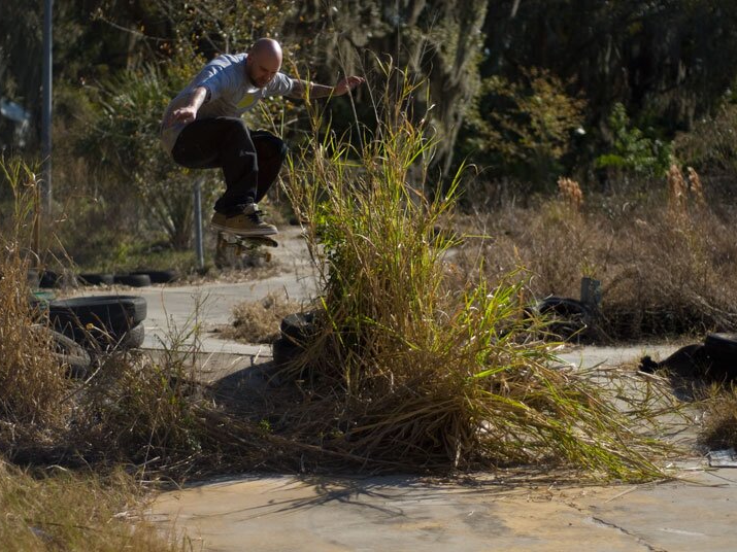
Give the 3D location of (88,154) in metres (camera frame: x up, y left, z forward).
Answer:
(1.95, 4.52, 19.23)

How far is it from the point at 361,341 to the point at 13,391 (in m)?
2.24

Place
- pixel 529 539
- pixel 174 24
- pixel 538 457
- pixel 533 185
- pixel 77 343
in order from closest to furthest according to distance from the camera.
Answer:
pixel 529 539 → pixel 538 457 → pixel 77 343 → pixel 174 24 → pixel 533 185

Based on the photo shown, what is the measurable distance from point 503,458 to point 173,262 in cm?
1180

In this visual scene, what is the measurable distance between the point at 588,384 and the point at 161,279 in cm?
1007

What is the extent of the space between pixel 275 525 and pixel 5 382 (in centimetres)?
260

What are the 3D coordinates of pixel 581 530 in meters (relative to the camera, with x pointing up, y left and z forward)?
(-1.23, -1.03, 5.71)

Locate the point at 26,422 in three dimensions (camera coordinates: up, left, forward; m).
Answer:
(-0.92, 2.14, 7.47)

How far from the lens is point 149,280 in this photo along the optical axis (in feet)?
53.7

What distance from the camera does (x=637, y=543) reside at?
5.48 metres

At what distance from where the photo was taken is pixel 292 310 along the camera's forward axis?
1095 centimetres

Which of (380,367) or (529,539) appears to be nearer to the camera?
(529,539)

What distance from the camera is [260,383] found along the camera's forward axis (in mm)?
8431

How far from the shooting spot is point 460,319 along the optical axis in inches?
294

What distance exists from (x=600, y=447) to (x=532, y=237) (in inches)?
287

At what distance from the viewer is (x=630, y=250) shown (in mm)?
13427

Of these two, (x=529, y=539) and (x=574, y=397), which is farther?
(x=574, y=397)

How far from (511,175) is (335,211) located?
64.9 ft

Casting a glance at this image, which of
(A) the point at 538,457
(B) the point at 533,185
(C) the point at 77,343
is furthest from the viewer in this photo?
(B) the point at 533,185

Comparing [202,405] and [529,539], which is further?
[202,405]

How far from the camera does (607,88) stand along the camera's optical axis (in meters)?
30.5

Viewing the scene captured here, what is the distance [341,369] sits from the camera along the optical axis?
7827 millimetres

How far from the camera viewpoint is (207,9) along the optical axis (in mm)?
17560
